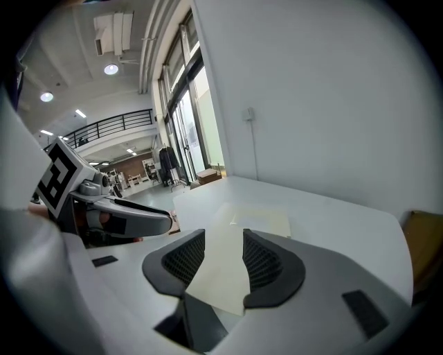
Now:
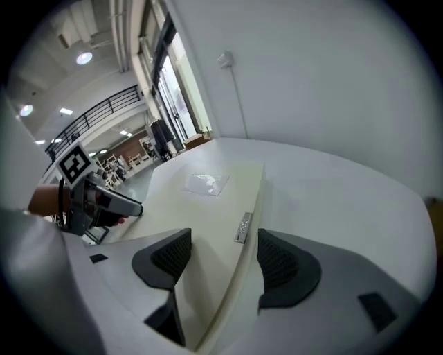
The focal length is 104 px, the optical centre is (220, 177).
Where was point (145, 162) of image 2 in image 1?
[144, 184]
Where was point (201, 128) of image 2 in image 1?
[210, 162]
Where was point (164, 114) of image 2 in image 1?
[173, 142]
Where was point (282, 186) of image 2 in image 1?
[295, 222]
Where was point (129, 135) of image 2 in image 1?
[134, 154]
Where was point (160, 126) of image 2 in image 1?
[169, 153]
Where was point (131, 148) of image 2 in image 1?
[133, 167]
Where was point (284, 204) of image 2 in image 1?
[298, 232]
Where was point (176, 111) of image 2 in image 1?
[186, 142]
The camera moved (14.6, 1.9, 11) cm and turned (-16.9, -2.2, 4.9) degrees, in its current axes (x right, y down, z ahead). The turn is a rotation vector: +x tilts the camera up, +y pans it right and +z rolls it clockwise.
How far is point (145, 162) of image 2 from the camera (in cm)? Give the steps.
In image 1: (144, 184)
Lens distortion: too large to triangulate
Depth ≈ 461.6 cm
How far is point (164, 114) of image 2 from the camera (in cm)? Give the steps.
In image 1: (173, 142)
Lens distortion: too large to triangulate
Depth ≈ 272.1 cm
